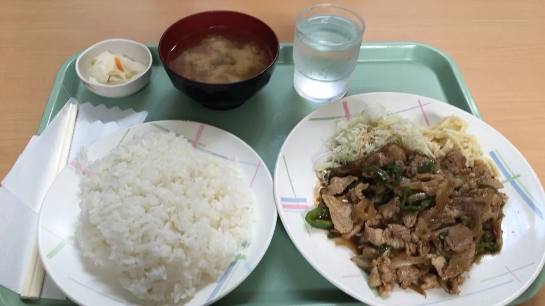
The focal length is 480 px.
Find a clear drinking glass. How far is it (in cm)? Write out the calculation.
Position in the image: (325, 50)
Edges: (315, 101), (334, 5)
Apparent span = √((334 − 315)² + (101 − 5)²) = 98 px
Physical span ≈ 10.3 cm
Depth = focal length × physical span / apparent span = 480 × 10.3 / 98 = 50.4 cm
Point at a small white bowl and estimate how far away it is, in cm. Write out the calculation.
Position in the image: (121, 49)
Edges: (75, 71), (151, 63)
Apparent span = √((151 − 75)² + (71 − 63)²) = 76 px
Physical span ≈ 8.1 cm
Depth = focal length × physical span / apparent span = 480 × 8.1 / 76 = 51.2 cm
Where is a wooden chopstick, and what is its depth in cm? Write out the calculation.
Position in the image: (34, 260)
Edges: (29, 298), (75, 104)
Apparent span = √((75 − 29)² + (298 − 104)²) = 199 px
Physical span ≈ 16.3 cm
Depth = focal length × physical span / apparent span = 480 × 16.3 / 199 = 39.3 cm
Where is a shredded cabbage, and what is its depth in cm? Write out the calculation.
Position in the image: (368, 138)
Edges: (315, 158), (420, 127)
Apparent span = √((420 − 315)² + (158 − 127)²) = 109 px
Physical span ≈ 10.7 cm
Depth = focal length × physical span / apparent span = 480 × 10.7 / 109 = 47.1 cm
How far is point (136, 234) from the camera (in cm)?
38.4
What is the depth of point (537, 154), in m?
0.500
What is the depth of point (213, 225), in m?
0.410
